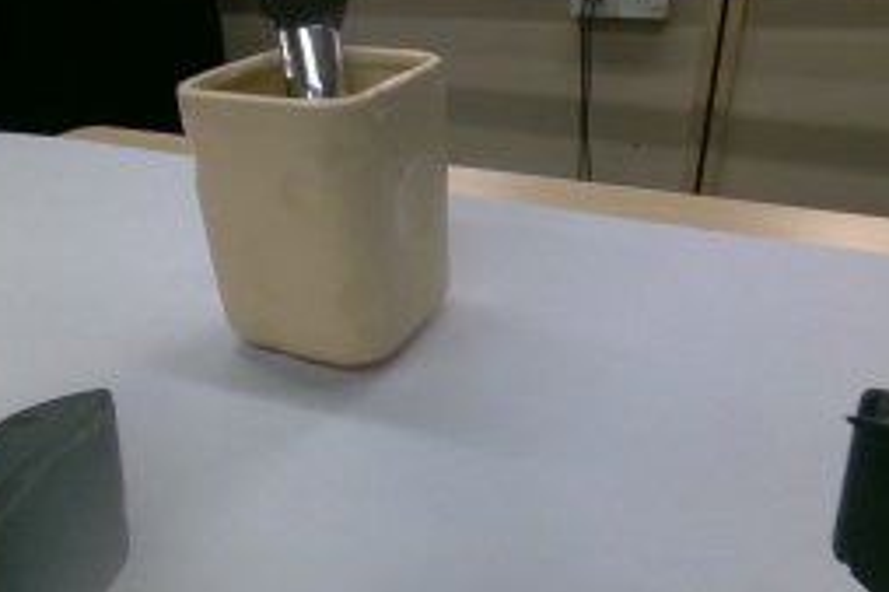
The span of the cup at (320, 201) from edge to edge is 0.10 m.
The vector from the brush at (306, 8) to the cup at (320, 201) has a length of 0.09 m.
